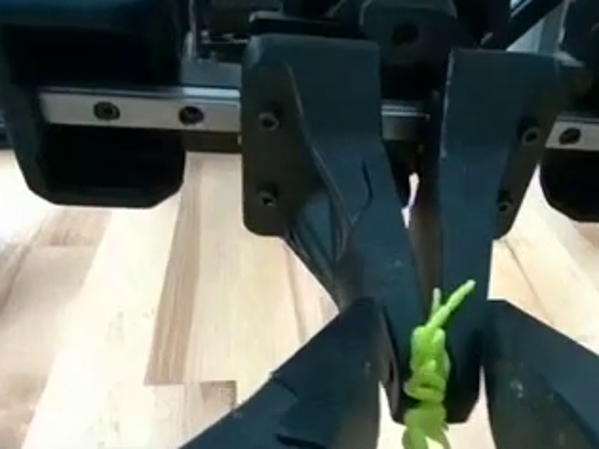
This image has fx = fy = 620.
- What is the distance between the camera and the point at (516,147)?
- I'd say 14.1 centimetres.
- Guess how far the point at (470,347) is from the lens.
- Maybe 10.5 centimetres.
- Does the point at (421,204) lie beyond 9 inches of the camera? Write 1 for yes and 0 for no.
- 0
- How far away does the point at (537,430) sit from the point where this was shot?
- I'd estimate 7.6 centimetres.
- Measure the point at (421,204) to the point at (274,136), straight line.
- Best guess: 3.8 centimetres.
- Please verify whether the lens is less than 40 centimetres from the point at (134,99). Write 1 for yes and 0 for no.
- 1
